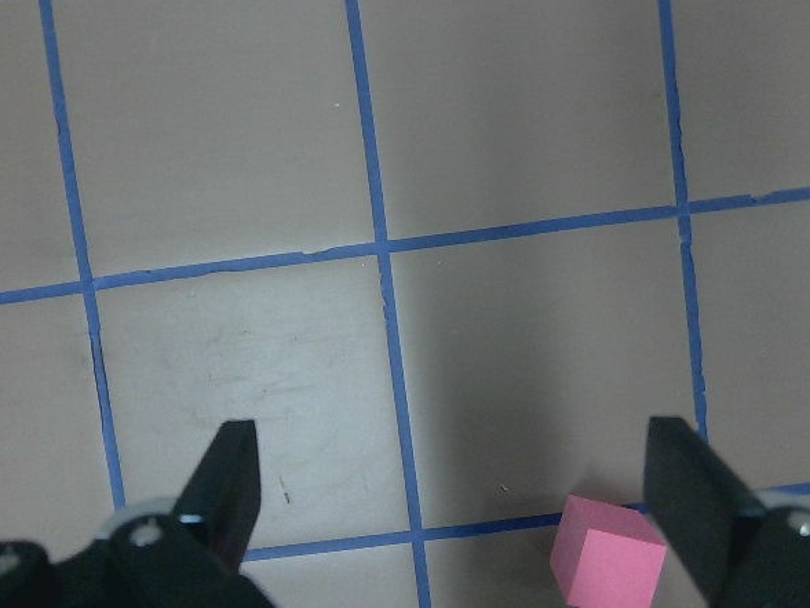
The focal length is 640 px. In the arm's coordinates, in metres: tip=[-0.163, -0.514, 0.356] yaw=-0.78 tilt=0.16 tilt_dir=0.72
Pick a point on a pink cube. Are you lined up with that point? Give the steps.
Pink cube: at (606, 570)
Spot straight below the gripper: (425, 304)
Error right in the image ≈ 0.128 m
Error up in the image ≈ -0.189 m
Image right, in the arm's axes = (cos(yaw), sin(yaw)) = (cos(-0.78), sin(-0.78)) = (0.711, -0.703)
Image up, in the arm's axes = (-sin(yaw), cos(yaw)) = (0.703, 0.711)
Move = error right × image right + error up × image up = 0.128 × (0.711, -0.703) + (-0.189) × (0.703, 0.711) = (-0.042, -0.224) m
Goal = tip + move = (-0.163, -0.514) + (-0.042, -0.224) = (-0.205, -0.738) m
Length of the move = √((-0.042)² + (-0.224)²) = 0.228 m
Lined up (within 0.02 m)? 0.228 ≥ 0.02, so no
